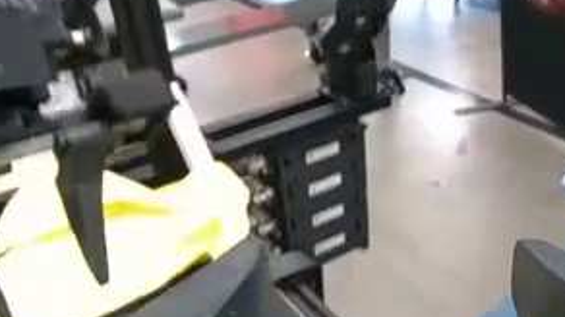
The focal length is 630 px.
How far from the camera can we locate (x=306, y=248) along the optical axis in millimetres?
767

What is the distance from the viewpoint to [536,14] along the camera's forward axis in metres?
2.219

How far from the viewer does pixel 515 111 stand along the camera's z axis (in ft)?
8.303

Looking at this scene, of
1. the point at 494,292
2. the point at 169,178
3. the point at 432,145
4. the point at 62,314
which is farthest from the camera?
the point at 432,145

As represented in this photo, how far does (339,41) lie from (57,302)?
1.388ft

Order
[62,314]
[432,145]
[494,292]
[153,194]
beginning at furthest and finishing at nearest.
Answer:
1. [432,145]
2. [494,292]
3. [153,194]
4. [62,314]

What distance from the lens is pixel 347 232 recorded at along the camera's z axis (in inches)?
31.12

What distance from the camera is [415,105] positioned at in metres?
2.714

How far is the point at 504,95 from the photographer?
2.596 m

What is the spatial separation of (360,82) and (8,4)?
506mm

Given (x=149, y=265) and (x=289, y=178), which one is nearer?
(x=149, y=265)

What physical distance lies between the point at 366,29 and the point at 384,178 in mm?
1537

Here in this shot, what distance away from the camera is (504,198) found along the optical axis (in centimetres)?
200.3

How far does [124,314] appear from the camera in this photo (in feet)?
1.576

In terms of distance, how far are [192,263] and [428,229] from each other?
59.16 inches

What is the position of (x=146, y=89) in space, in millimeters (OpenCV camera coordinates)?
(-73, -37, 348)

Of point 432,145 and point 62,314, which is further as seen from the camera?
point 432,145

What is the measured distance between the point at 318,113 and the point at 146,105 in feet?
1.311

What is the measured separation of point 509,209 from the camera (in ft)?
6.372

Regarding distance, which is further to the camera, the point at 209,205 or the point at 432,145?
the point at 432,145

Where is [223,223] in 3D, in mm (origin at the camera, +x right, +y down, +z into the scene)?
(-45, 51, 497)

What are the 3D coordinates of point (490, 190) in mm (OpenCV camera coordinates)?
(702, 107, 2060)

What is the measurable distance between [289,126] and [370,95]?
0.377ft
